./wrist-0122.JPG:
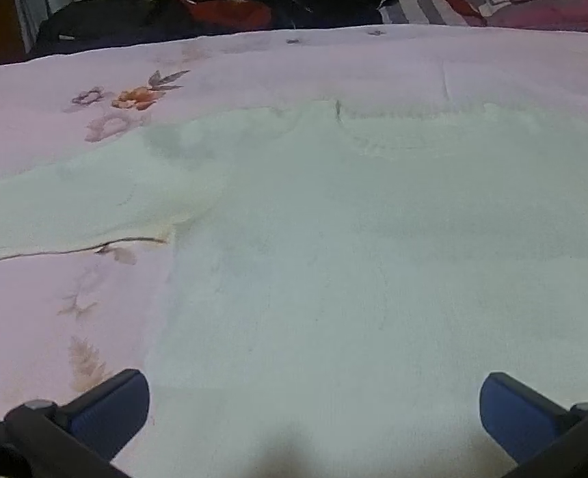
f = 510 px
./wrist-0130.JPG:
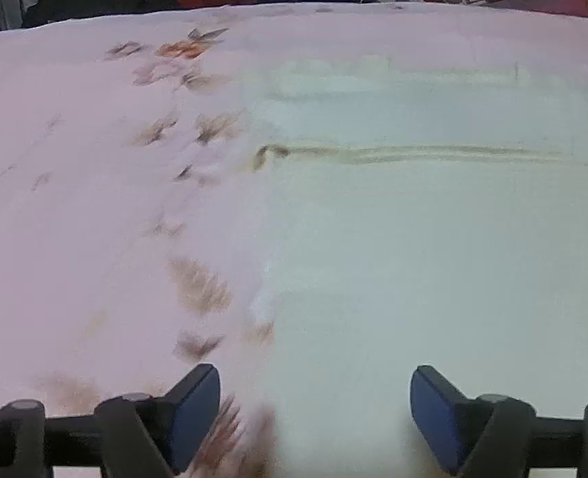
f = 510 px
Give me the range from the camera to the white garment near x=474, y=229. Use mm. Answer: 325 mm
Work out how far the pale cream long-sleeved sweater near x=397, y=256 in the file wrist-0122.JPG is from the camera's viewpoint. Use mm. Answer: 357 mm
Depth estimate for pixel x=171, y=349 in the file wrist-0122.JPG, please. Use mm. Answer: 318 mm
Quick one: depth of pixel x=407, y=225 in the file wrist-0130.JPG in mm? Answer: 329 mm
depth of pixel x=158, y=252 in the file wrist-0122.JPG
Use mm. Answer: 381 mm
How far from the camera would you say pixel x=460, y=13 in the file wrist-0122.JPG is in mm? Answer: 1379 mm
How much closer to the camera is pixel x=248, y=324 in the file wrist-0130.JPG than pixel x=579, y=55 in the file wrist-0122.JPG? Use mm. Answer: 298 mm
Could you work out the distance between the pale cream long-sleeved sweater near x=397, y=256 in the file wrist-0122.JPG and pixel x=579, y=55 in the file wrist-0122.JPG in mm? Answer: 457 mm
